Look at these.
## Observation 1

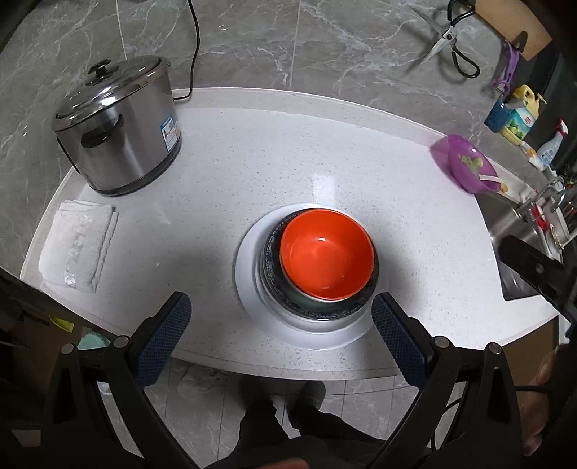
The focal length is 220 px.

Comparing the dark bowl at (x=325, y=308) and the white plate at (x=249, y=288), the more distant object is the white plate.
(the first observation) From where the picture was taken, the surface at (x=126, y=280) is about 26 cm away.
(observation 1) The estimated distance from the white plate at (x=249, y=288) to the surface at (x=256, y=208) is 14 cm.
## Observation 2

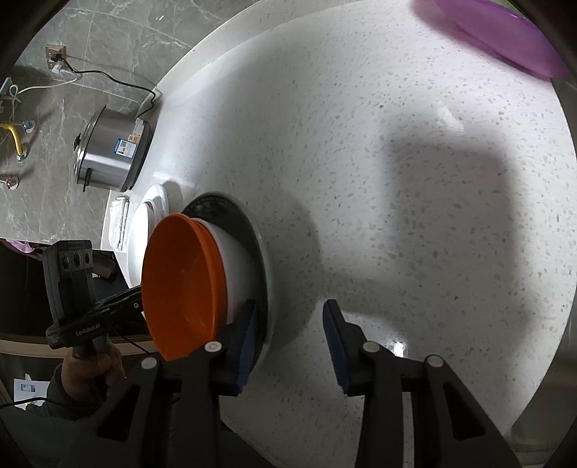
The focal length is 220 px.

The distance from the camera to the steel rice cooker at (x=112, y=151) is 41 cm.
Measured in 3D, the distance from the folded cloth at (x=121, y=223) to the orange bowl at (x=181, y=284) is 58 cm.
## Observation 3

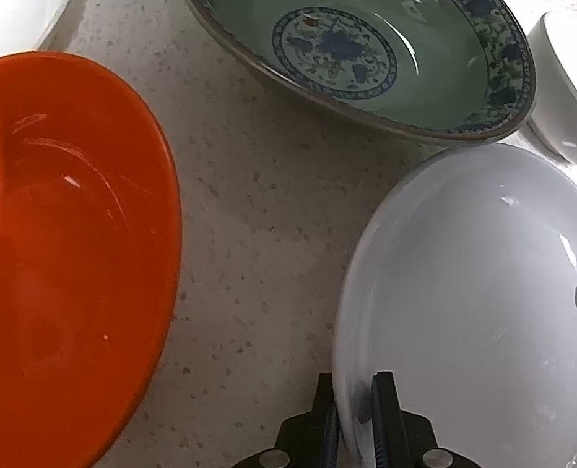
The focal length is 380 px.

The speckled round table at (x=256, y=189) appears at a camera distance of 15 cm.
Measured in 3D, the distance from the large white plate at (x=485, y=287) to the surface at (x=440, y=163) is 6 cm.
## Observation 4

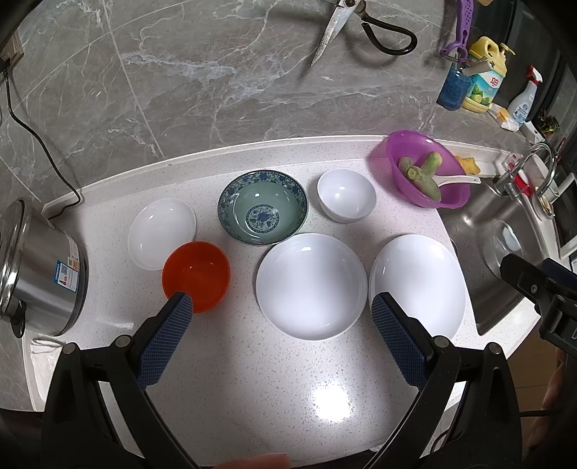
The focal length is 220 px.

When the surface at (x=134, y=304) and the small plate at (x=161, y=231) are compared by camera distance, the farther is the small plate at (x=161, y=231).
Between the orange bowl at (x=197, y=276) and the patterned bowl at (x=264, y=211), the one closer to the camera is the orange bowl.
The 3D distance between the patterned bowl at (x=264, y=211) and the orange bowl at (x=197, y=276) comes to 17 cm.
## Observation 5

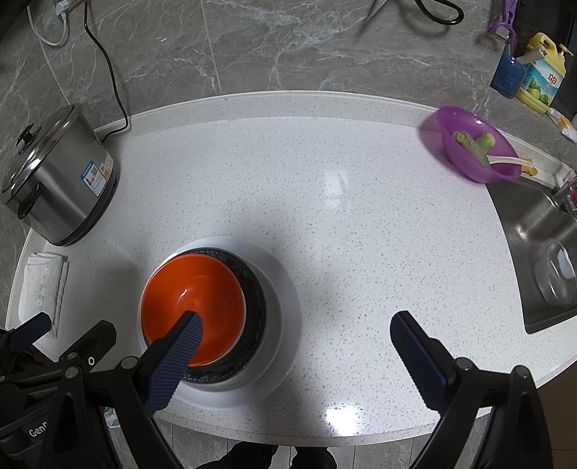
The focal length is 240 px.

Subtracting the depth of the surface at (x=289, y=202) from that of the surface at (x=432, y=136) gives 9 cm.
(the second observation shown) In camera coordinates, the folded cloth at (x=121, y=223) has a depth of 55 cm.
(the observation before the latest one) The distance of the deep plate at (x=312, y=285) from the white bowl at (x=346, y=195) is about 20 cm.
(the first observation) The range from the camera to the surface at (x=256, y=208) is 35 cm.
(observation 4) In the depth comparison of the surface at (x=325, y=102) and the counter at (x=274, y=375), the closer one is the counter at (x=274, y=375).
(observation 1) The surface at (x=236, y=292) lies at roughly 28 cm from the camera.
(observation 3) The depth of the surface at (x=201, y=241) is 14 cm.
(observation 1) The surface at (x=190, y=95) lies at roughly 46 cm from the camera.
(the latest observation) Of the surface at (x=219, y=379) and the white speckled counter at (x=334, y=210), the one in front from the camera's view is the surface at (x=219, y=379).
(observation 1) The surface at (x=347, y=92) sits 46 cm from the camera.
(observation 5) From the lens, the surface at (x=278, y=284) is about 32 cm away.
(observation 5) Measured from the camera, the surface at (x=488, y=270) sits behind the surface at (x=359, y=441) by 10 cm.
